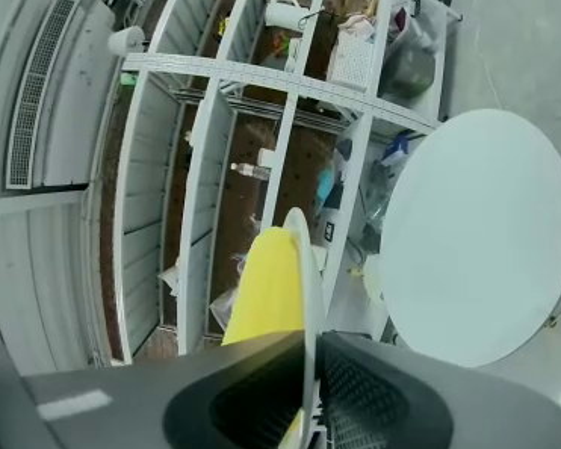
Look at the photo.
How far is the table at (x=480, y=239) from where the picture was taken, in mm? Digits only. 282
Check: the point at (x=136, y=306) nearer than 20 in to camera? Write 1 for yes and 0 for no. 0
